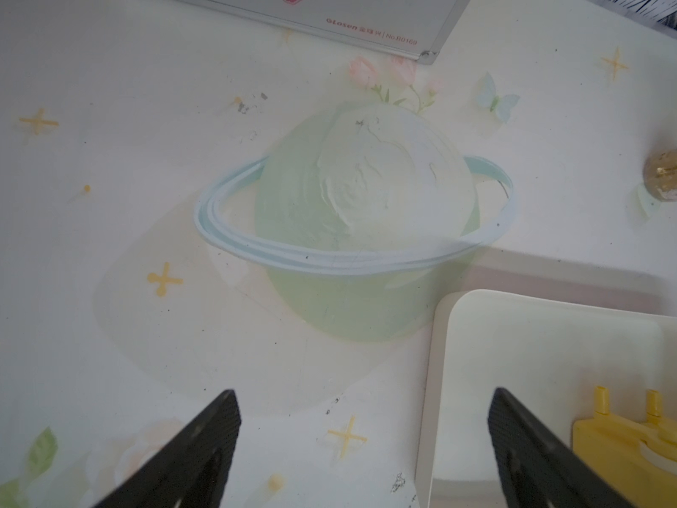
From the camera's view, which way, left or right, would the gripper need to slide to meet the yellow sharpener seen at (x=651, y=464)?
right
If this photo were mirrored horizontally, on which side of the gripper would the yellow sharpener seen at (x=651, y=464) appear, right or left?
left
